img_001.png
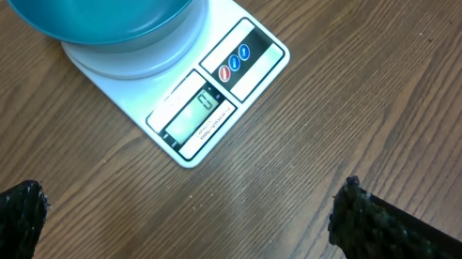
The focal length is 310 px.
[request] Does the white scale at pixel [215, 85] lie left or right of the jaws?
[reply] right
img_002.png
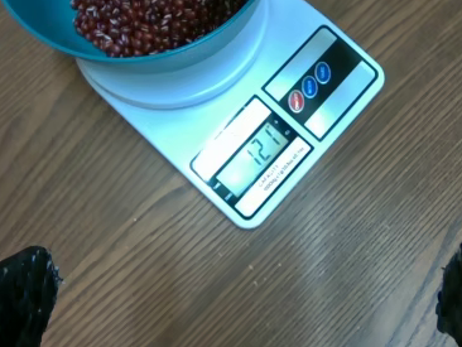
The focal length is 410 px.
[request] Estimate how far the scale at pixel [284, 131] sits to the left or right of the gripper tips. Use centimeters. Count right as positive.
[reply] +2
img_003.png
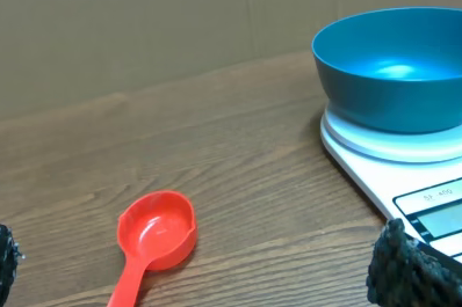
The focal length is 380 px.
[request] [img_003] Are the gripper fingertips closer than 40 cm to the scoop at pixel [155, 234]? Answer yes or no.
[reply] yes
